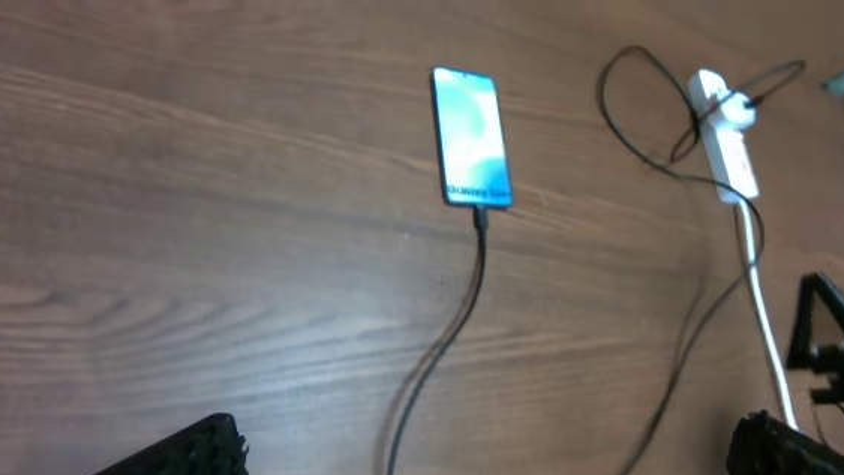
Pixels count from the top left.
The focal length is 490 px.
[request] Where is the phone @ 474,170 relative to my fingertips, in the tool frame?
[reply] Left 4mm, down 54mm, forward 417mm
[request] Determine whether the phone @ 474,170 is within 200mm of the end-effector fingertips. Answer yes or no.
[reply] No
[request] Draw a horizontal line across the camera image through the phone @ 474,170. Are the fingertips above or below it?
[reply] Below
